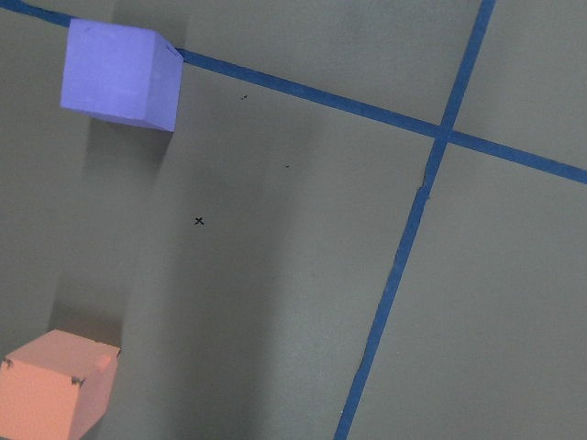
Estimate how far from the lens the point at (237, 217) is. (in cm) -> 34.8
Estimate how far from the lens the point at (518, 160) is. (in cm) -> 33.6
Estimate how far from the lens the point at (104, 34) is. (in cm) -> 28.3
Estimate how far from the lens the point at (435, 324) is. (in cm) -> 34.7
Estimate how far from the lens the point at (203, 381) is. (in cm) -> 35.8
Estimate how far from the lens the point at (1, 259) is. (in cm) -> 35.7
